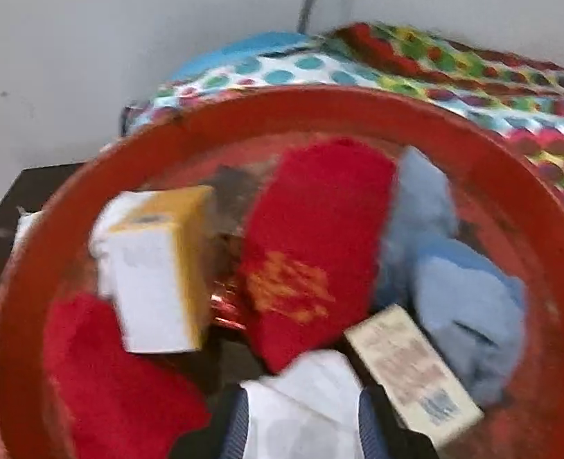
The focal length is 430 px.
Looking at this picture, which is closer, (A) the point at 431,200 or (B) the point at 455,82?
(A) the point at 431,200

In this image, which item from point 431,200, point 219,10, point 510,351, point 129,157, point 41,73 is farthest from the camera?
point 41,73

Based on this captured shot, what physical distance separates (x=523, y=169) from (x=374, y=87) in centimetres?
16.5

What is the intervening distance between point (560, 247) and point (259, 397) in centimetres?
17.8

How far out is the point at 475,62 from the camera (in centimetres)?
37.7

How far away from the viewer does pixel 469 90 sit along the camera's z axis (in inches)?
13.78

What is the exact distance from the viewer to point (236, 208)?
0.895 feet

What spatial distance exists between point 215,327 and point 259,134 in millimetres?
158

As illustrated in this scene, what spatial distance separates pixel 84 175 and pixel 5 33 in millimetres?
384

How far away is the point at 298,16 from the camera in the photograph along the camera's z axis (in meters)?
0.405

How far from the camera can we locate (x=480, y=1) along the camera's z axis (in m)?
0.351

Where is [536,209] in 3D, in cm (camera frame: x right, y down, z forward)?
(14.8, -1.5, 21.7)

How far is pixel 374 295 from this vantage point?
7.58 inches

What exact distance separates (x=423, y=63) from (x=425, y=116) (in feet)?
0.483

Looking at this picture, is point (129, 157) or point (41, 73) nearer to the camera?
point (129, 157)

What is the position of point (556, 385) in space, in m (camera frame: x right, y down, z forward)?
(0.135, 0.073, 0.166)

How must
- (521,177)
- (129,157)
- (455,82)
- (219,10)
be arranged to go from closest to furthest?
(521,177), (129,157), (455,82), (219,10)

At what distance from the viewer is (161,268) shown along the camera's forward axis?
0.484ft

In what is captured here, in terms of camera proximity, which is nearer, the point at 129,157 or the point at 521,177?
the point at 521,177

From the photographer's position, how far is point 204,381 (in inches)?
7.68

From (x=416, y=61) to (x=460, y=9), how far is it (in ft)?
0.260

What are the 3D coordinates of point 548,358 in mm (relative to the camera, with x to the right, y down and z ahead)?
(136, 62, 178)

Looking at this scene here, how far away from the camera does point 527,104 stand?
12.71 inches
